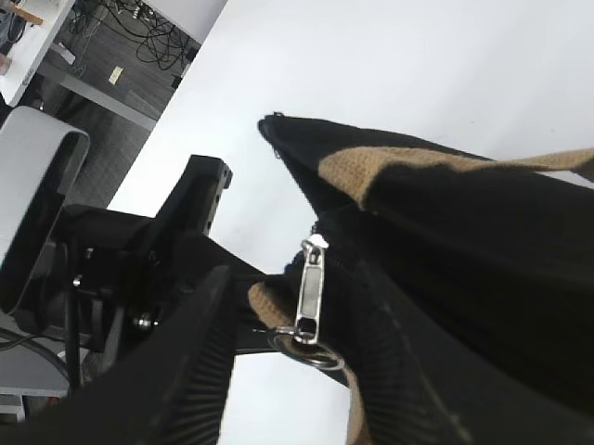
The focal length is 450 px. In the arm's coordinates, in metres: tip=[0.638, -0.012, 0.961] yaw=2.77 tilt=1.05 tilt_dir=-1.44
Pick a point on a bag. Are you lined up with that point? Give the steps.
Bag: at (455, 275)
Going straight down, the gripper lands at: (339, 313)
Gap right in the picture ≈ 0.031 m
Gap up in the picture ≈ 0.009 m
Picture right, in the arm's axes = (cos(yaw), sin(yaw)) = (cos(2.77), sin(2.77)) = (-0.932, 0.363)
Picture up, in the arm's axes = (-sin(yaw), cos(yaw)) = (-0.363, -0.932)
Move = gap right * picture right + gap up * picture up = 0.031 * (-0.932, 0.363) + 0.009 * (-0.363, -0.932) = (-0.032, 0.003) m
Goal = tip + move = (0.638, -0.012) + (-0.032, 0.003) = (0.606, -0.009) m
Distance to move = sqrt((-0.032)^2 + 0.003^2) = 0.032 m
Lined up (within 0.02 m)? 0.032 >= 0.02, so no
